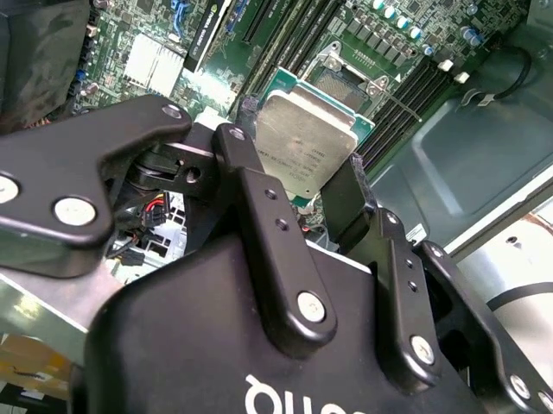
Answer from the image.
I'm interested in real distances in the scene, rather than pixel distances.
[INFO] the spot at pixel (145, 139) to the spot at pixel (63, 177) dist: 0.03 m
[INFO] line length the spot at pixel (540, 98) to the spot at pixel (359, 250): 0.22 m
[INFO] farther of the spot at pixel (63, 177) and the spot at pixel (359, 250): The spot at pixel (359, 250)
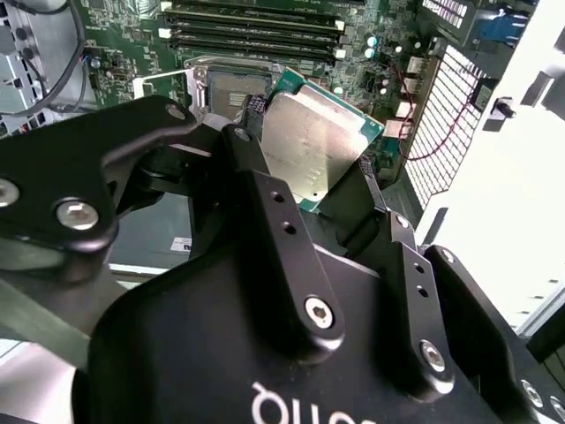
[INFO] the spot at pixel (448, 147) to the spot at pixel (76, 15) dist: 0.31 m
[INFO] line length the spot at pixel (270, 134) to the spot at pixel (484, 235): 0.42 m
[INFO] farther of the spot at pixel (388, 294) and the spot at pixel (270, 134): The spot at pixel (270, 134)
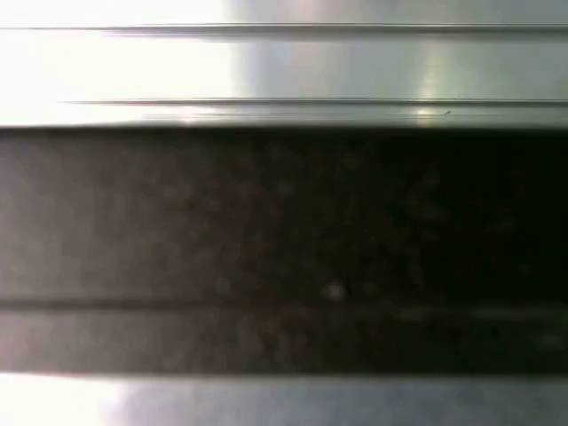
[INFO] the spot at pixel (117, 19) to the spot at pixel (421, 70) dist: 0.16 m
[INFO] line length the spot at pixel (319, 108) to the spot at pixel (96, 35): 0.13 m
